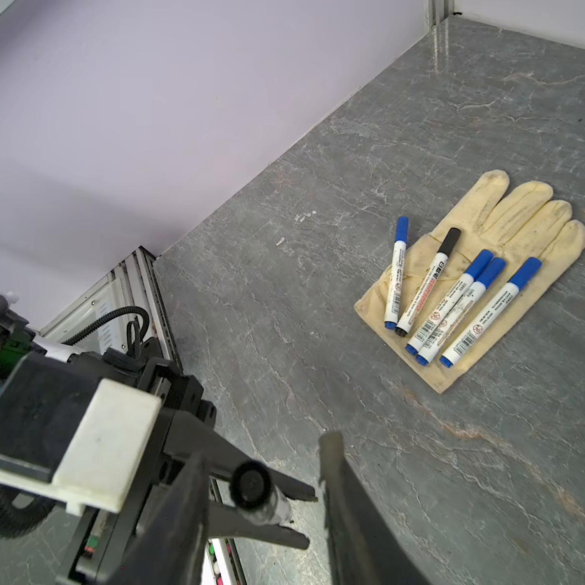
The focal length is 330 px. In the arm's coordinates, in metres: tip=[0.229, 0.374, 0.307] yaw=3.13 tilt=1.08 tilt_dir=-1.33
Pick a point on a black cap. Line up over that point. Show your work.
Black cap: pixel (252, 484)
Going straight down, the gripper lands at: (392, 490)
Offset right in the image ≈ -0.038 m
Offset up in the image ≈ 0.000 m
Image right, in the arm's axes = (cos(yaw), sin(yaw)) = (cos(3.13), sin(3.13)) = (-1.000, 0.012)
Image up, in the arm's axes = (-sin(yaw), cos(yaw)) = (-0.012, -1.000)
Move = offset right * image right + offset up * image up = -0.038 * (-1.000, 0.012) + 0.000 * (-0.012, -1.000) = (0.038, 0.000) m
Target = tip + move = (0.229, 0.374) + (0.038, 0.000) = (0.267, 0.374) m
Length of the move = sqrt(0.038^2 + 0.000^2) = 0.038 m
Lined up already (within 0.02 m)? 0.038 >= 0.02, so no
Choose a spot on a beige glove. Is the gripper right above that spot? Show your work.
Beige glove: pixel (525, 226)
Going straight down, the gripper lands at: (392, 490)
Offset right in the image ≈ 0.192 m
Offset up in the image ≈ 0.233 m
Image right, in the arm's axes = (cos(yaw), sin(yaw)) = (cos(3.13), sin(3.13)) = (-1.000, 0.012)
Image up, in the arm's axes = (-sin(yaw), cos(yaw)) = (-0.012, -1.000)
Move = offset right * image right + offset up * image up = 0.192 * (-1.000, 0.012) + 0.233 * (-0.012, -1.000) = (-0.195, -0.231) m
Target = tip + move = (0.229, 0.374) + (-0.195, -0.231) = (0.034, 0.143) m
Length of the move = sqrt((-0.195)^2 + (-0.231)^2) = 0.302 m
Lined up (within 0.02 m)? 0.302 >= 0.02, so no
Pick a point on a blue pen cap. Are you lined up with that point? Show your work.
Blue pen cap: pixel (525, 273)
Going straight down, the gripper lands at: (392, 490)
Offset right in the image ≈ 0.169 m
Offset up in the image ≈ 0.174 m
Image right, in the arm's axes = (cos(yaw), sin(yaw)) = (cos(3.13), sin(3.13)) = (-1.000, 0.012)
Image up, in the arm's axes = (-sin(yaw), cos(yaw)) = (-0.012, -1.000)
Move = offset right * image right + offset up * image up = 0.169 * (-1.000, 0.012) + 0.174 * (-0.012, -1.000) = (-0.171, -0.172) m
Target = tip + move = (0.229, 0.374) + (-0.171, -0.172) = (0.058, 0.202) m
Length of the move = sqrt((-0.171)^2 + (-0.172)^2) = 0.243 m
Lined up (within 0.02 m)? 0.243 >= 0.02, so no
